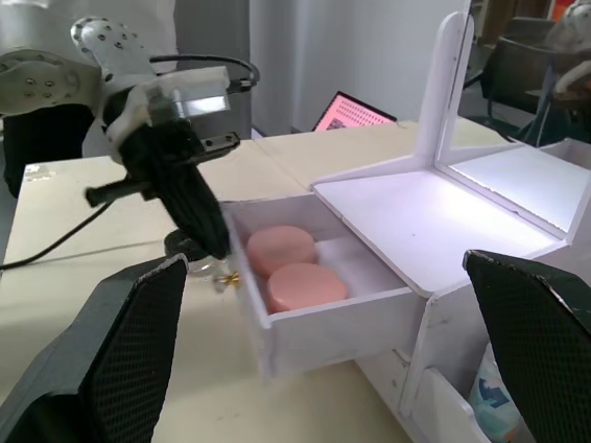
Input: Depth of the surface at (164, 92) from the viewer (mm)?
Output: 242 millimetres
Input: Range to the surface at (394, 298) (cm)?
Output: 22.4 centimetres
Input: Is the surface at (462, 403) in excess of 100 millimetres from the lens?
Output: yes
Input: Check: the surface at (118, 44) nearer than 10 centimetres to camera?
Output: no
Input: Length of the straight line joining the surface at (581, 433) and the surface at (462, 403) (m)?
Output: 0.174 metres
